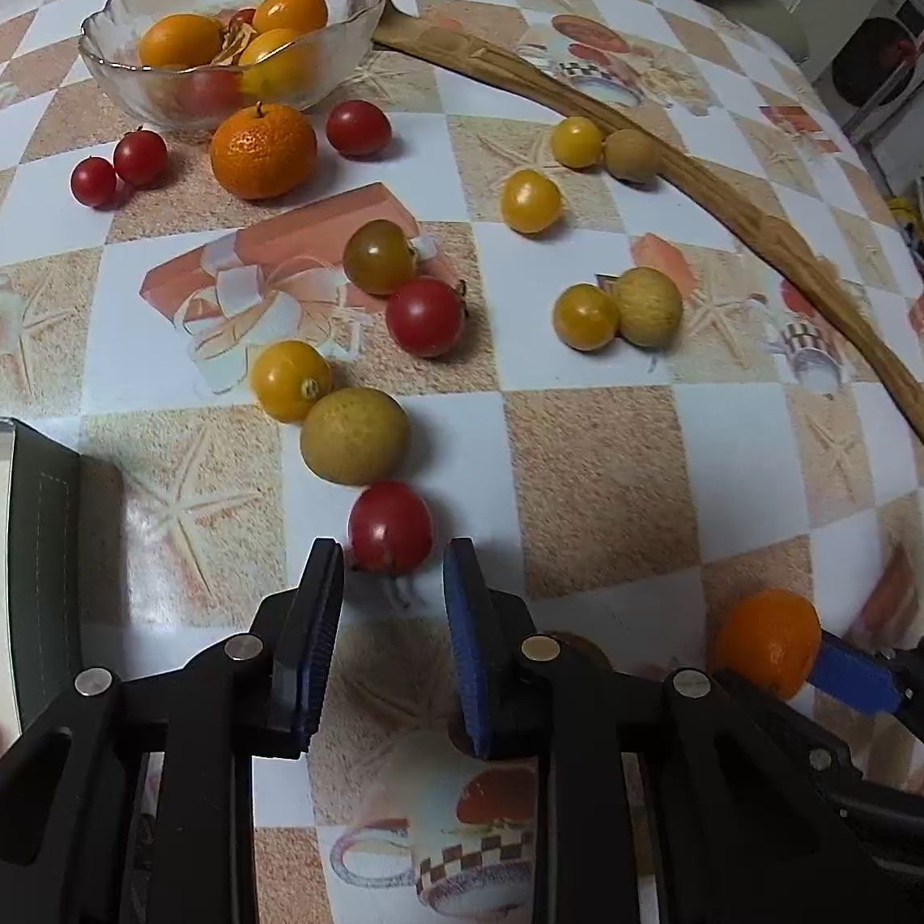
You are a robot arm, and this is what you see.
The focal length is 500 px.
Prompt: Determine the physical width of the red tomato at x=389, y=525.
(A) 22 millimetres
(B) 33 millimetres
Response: (A)

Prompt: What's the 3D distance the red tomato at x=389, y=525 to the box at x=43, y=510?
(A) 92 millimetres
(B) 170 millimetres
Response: (A)

